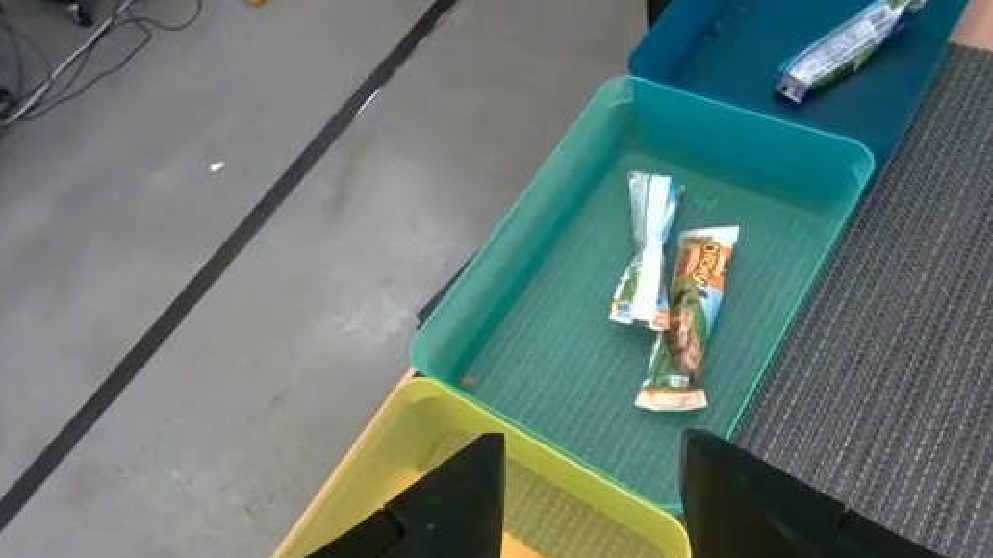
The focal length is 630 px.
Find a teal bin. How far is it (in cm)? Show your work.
Pixel: (520, 343)
Edges: (526, 193), (782, 338)
Size in pixels = √((782 - 526)² + (338 - 193)²) = 294 px
True size ≈ 19.2 cm
Depth = focal length · true size / size in pixels = 630 · 19.2 / 294 = 41.1 cm
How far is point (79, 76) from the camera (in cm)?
221.5
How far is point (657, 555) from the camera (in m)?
0.352
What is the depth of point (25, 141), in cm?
209.3
